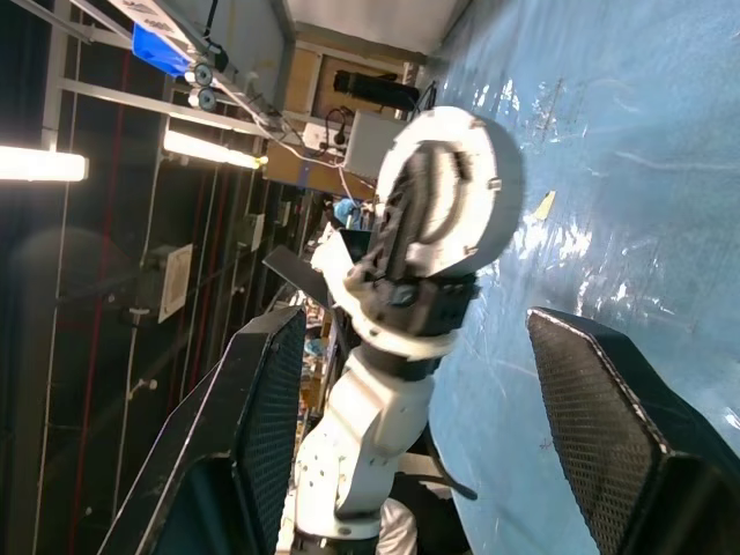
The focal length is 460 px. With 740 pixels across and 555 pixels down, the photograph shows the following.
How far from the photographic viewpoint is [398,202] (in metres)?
0.220

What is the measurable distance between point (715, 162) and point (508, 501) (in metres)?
0.242

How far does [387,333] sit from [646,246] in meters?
0.139

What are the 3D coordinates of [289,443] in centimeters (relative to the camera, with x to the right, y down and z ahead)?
(-1.4, 3.1, 8.4)

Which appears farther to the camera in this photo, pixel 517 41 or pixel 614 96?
pixel 517 41

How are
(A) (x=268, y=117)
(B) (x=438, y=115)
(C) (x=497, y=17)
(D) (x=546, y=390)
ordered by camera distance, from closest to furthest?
(D) (x=546, y=390) → (B) (x=438, y=115) → (C) (x=497, y=17) → (A) (x=268, y=117)

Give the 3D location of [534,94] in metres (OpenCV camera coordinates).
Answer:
(0.155, -0.171, 0.416)

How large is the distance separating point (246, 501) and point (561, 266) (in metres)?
0.288

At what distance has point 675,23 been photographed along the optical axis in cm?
24.6

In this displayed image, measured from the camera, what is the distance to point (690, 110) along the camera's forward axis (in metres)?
0.221

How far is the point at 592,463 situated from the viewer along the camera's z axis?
7.6 cm

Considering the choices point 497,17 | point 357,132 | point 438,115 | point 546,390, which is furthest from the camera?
point 357,132

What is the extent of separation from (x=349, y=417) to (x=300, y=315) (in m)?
0.180

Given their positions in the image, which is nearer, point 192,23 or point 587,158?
point 587,158

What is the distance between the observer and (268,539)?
7.0cm

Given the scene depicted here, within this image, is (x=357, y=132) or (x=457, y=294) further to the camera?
(x=357, y=132)

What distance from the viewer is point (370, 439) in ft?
0.851

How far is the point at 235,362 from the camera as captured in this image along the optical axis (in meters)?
0.074

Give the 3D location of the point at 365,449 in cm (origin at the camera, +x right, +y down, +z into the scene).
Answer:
(0.0, 9.8, 26.0)

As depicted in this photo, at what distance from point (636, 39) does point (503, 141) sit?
0.167 meters

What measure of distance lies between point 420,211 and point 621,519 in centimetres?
15.6

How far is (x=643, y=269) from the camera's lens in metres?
0.228

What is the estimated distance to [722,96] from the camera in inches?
8.06
